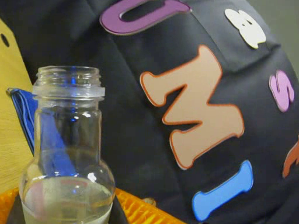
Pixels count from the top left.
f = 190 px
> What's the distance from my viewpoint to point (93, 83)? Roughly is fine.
9 centimetres
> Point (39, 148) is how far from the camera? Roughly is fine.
8 centimetres
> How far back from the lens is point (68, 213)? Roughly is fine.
8 centimetres
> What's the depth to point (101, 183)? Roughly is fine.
10 centimetres
